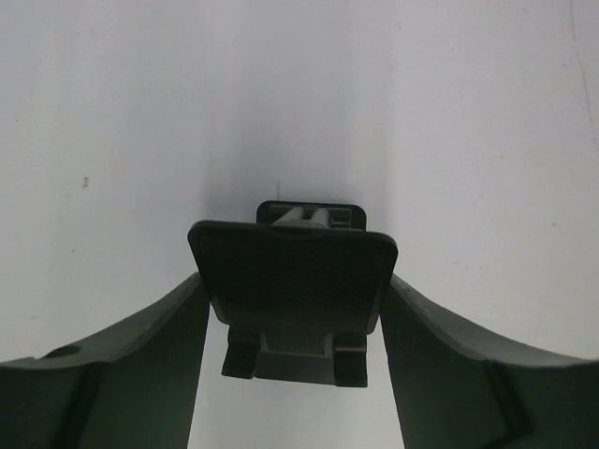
Question: Is pixel [106, 389] at less than 4 cm from the camera?
a. No
b. Yes
Answer: a.

Question: Pixel [443, 326] is how far from pixel [533, 297]?
a. 20 cm
b. 91 cm
c. 42 cm
Answer: a.

Question: How far apart are pixel [116, 217] and pixel [561, 127] in real space, point to point?
a. 64 cm
b. 15 cm
c. 31 cm
d. 7 cm
Answer: c.

Question: Need depth of pixel [533, 297] from the camera.
a. 104 cm
b. 12 cm
c. 50 cm
d. 24 cm
Answer: d.

Question: What's the z-distance of pixel [561, 127] from the camera?
a. 24 cm
b. 52 cm
Answer: a.

Question: For this image, determine the depth of pixel [480, 230].
a. 12 cm
b. 24 cm
Answer: b.

